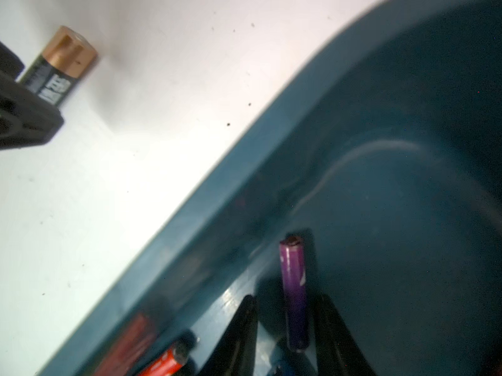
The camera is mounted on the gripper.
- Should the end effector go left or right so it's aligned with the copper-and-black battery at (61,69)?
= left
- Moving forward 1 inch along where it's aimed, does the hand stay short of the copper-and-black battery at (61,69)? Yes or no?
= Yes.
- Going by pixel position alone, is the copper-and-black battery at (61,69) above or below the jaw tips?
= Above.
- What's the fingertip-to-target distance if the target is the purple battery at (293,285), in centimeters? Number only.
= 1.4
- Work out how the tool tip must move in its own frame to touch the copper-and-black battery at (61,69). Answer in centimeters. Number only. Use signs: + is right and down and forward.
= [-9.9, -9.0, 4.2]
